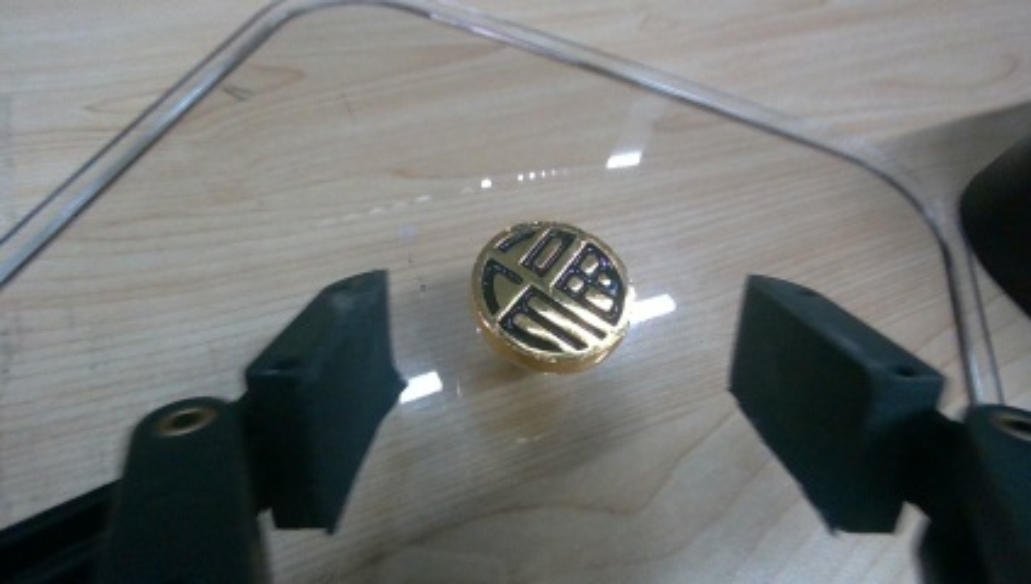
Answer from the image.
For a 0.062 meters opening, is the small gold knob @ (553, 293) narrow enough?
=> Yes.
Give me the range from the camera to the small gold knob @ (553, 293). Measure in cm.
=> About 10.4 centimeters.
